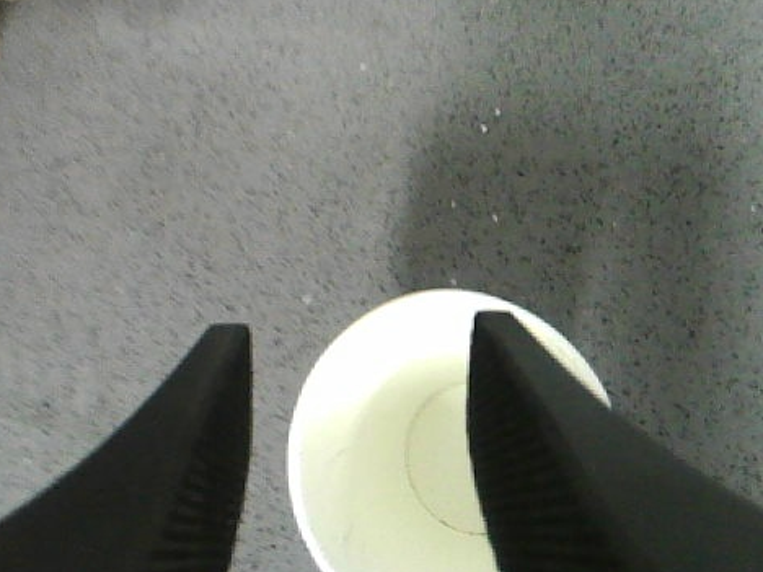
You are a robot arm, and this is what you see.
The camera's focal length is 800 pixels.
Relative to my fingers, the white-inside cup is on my right.
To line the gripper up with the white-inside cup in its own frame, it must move 0.161 m down.
